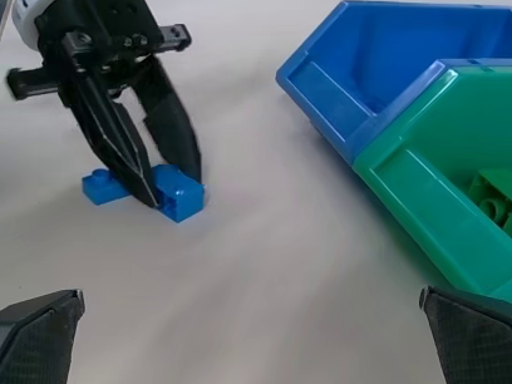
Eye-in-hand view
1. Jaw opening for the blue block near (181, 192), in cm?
~2.2 cm
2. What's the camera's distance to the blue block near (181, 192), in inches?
~9.7 in
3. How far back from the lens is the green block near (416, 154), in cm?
~23.5 cm
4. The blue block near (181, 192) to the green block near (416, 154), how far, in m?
~0.114 m
